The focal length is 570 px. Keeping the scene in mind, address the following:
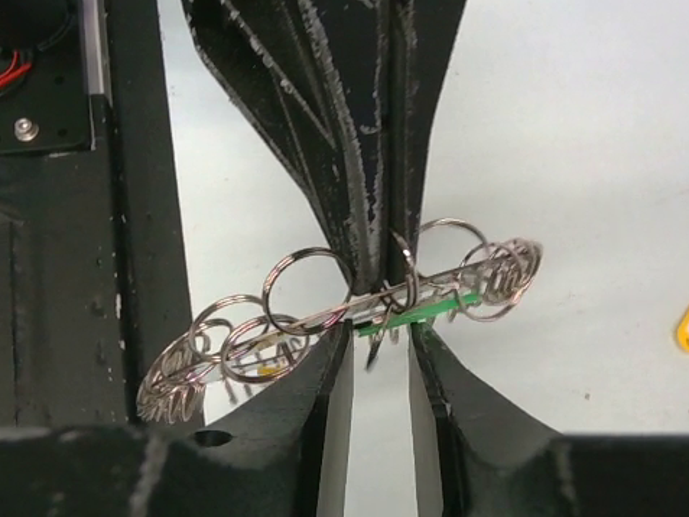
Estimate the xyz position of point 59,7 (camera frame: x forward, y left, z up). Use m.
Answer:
(0.388, 0.188, 0.166)

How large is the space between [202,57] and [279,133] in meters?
0.027

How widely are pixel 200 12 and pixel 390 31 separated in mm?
54

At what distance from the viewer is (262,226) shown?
386 mm

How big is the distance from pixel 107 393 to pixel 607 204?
1.207ft

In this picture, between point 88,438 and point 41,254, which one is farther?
point 41,254

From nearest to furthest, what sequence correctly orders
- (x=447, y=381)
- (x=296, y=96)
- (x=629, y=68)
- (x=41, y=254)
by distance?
1. (x=447, y=381)
2. (x=296, y=96)
3. (x=41, y=254)
4. (x=629, y=68)

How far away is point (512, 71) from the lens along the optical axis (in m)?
0.441

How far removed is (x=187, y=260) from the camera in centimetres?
37.7

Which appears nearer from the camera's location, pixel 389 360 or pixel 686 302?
pixel 389 360

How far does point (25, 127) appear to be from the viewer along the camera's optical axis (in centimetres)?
38.2

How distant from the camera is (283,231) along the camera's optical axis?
386 mm

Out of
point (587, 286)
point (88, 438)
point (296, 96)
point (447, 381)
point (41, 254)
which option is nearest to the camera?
point (88, 438)

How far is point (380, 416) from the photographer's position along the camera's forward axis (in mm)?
357

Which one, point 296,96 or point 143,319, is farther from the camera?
point 143,319

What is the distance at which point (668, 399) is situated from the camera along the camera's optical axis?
1.227ft

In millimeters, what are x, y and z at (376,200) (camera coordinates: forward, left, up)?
(124, -7, 13)

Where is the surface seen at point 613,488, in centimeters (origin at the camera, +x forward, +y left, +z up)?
(3.1, -1.5, -1.3)

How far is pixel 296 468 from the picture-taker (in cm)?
6.4

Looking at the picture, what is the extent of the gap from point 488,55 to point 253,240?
0.237 m

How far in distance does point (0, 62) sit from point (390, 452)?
14.34 inches

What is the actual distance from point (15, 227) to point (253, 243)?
0.485 ft

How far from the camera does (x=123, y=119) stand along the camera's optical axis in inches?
15.97
